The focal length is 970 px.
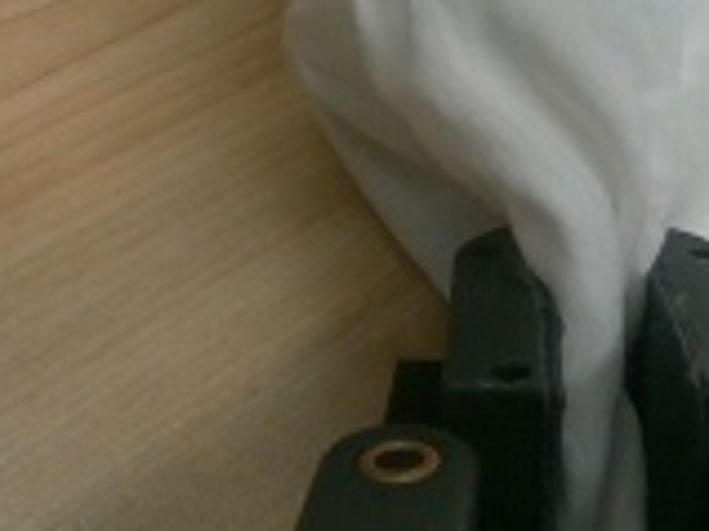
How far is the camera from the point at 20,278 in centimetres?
11.4

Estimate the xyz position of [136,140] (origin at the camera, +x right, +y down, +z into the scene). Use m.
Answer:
(-0.026, -0.015, 0.123)

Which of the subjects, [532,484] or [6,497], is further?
[6,497]

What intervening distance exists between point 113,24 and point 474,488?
0.088m

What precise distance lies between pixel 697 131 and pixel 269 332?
0.054m

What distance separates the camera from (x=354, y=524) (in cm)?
6.3

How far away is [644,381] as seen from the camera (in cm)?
8.6

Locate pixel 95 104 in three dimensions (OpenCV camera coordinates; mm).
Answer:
(-31, -20, 125)

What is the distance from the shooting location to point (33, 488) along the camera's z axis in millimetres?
104

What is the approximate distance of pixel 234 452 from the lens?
10.8 centimetres

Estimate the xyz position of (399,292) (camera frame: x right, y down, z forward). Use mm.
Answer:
(5, 3, 104)

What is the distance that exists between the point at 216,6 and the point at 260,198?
0.096 ft

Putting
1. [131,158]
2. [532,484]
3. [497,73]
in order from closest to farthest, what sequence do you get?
[532,484]
[497,73]
[131,158]

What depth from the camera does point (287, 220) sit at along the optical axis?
0.117 m

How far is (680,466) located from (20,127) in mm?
87

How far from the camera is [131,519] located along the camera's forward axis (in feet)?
0.340

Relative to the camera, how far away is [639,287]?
0.298 feet

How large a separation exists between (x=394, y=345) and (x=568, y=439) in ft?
0.077

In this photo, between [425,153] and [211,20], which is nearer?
[425,153]

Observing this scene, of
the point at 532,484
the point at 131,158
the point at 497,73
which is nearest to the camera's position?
the point at 532,484

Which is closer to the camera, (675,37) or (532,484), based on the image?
(532,484)

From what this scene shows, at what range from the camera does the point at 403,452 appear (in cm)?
7.1

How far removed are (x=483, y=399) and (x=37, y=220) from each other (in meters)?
0.065
